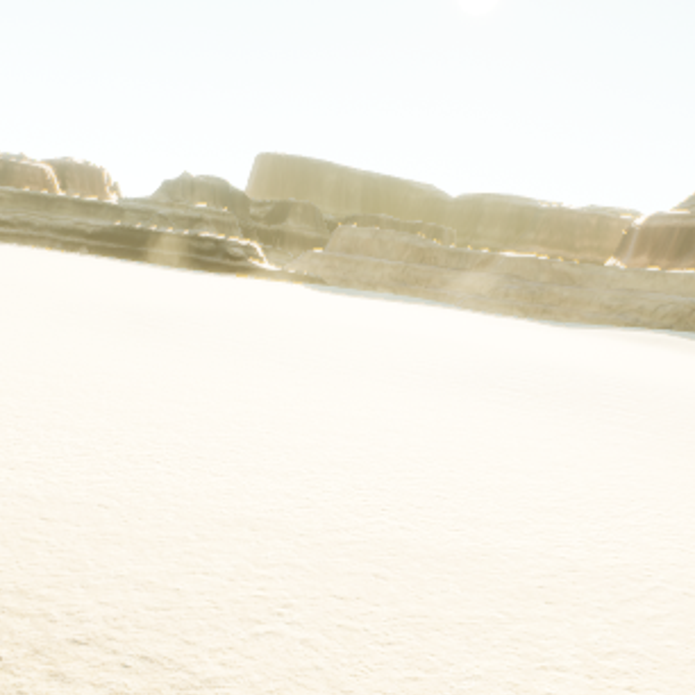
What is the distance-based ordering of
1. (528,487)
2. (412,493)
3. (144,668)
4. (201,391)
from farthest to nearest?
(201,391) → (528,487) → (412,493) → (144,668)

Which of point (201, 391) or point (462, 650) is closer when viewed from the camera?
point (462, 650)

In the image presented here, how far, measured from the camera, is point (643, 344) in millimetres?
69479

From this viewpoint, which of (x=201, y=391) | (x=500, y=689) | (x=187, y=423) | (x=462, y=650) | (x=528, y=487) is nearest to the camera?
(x=500, y=689)

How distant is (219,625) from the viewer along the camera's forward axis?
6.37 meters

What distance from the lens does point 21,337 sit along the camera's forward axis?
22599 millimetres

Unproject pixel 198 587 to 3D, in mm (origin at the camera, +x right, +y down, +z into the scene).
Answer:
(-1526, 2467, 7113)

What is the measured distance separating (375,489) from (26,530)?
536 centimetres

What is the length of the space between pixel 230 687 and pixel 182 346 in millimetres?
20936

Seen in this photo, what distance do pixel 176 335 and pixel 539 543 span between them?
2122 centimetres

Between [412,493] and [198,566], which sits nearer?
[198,566]

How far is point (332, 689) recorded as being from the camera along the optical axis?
5.54 meters

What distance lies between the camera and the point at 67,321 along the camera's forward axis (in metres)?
28.2

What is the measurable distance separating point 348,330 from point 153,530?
112 feet

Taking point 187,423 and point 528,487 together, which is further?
point 187,423

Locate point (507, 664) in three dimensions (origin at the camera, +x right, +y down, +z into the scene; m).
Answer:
(1.49, 2.95, 6.32)

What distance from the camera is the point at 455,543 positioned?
939cm

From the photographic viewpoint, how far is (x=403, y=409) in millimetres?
19014

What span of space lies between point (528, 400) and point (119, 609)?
19.2 meters

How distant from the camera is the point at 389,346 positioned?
36090mm

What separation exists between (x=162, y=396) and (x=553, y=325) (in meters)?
66.7

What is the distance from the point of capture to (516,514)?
1109cm

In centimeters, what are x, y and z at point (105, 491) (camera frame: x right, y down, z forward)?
(-327, 199, 964)
